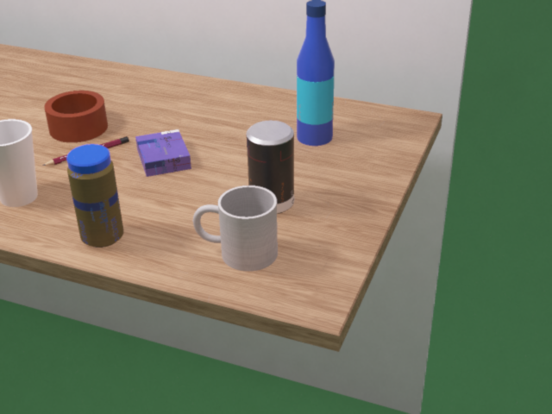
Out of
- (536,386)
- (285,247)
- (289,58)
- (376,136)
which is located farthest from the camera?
(536,386)

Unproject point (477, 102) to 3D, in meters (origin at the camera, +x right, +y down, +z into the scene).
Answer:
(0.855, -0.445, 3.365)

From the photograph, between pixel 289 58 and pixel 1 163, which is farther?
pixel 289 58

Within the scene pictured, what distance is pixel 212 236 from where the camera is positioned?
1058 mm

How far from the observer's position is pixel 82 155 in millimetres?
1025

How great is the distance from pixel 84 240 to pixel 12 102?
1.629 feet

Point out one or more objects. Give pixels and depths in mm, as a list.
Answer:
- jar (95,195): 1030 mm
- mug (244,234): 1002 mm

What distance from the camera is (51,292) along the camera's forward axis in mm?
2263

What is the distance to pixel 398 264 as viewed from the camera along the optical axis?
174.2cm

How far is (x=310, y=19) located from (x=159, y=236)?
401 mm

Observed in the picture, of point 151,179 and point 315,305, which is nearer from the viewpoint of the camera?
point 315,305

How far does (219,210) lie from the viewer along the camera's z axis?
3.322 ft

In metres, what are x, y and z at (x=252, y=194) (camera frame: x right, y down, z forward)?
(-0.032, -0.017, 1.054)

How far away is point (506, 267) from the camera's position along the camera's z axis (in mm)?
2449

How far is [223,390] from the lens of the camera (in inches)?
81.02

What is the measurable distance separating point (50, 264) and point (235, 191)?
26.8cm

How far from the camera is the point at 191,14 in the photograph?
1594 millimetres

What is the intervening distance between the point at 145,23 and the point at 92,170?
71.9cm
